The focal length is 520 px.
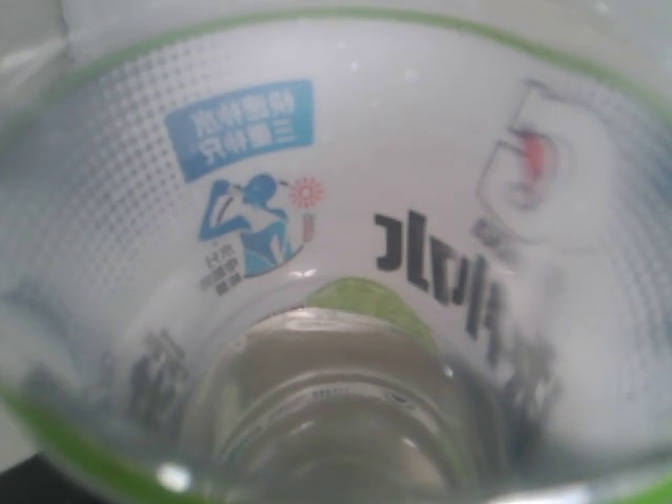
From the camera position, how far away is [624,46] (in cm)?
35.7

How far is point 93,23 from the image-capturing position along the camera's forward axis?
0.261 meters

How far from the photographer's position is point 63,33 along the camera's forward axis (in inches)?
10.17

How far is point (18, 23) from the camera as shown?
0.258 metres
